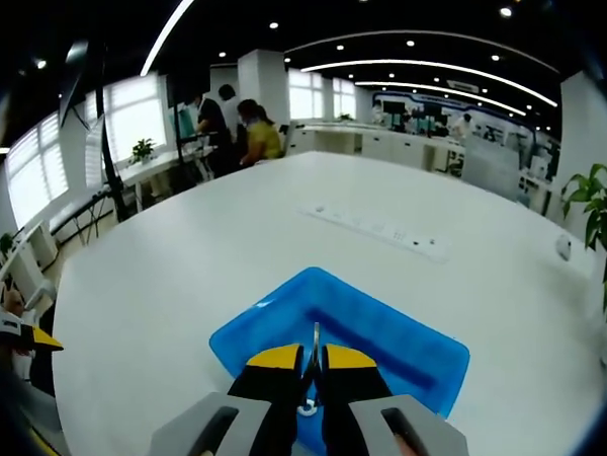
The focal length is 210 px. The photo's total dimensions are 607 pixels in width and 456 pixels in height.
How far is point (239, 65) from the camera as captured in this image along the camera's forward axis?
3.166m

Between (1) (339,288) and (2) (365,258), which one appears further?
(2) (365,258)

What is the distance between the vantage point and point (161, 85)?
2728mm

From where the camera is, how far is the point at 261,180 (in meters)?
0.647

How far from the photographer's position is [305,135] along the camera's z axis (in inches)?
111.81

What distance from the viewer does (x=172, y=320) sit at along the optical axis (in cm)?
20.5

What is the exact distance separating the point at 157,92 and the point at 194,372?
462.1 cm

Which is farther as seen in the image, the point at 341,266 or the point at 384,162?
the point at 384,162

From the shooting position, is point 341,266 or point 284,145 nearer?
point 341,266

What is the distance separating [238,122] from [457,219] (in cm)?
219.5

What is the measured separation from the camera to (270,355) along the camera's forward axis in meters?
0.084

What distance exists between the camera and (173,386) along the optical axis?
13.4 cm

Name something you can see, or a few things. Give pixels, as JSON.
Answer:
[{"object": "tweezers", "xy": [316, 342]}]

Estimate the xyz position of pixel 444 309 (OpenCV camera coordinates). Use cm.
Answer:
(16.7, 9.4, 19.9)

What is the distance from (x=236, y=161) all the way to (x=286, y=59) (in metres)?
3.344

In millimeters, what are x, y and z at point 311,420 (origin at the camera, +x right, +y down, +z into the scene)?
(4, 146, 115)

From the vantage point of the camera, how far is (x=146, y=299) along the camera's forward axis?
23.2 centimetres

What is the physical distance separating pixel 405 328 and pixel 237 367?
0.137 meters
